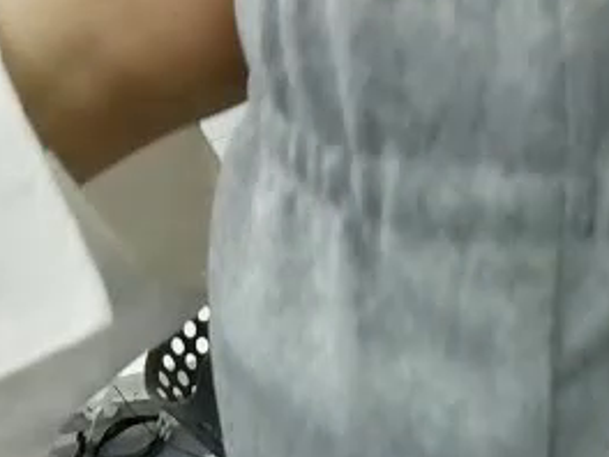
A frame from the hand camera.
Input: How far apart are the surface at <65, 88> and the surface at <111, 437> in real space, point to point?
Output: 278.4cm.
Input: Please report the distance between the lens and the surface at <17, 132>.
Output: 11.7cm.
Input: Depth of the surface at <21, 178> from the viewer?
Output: 11.8cm.
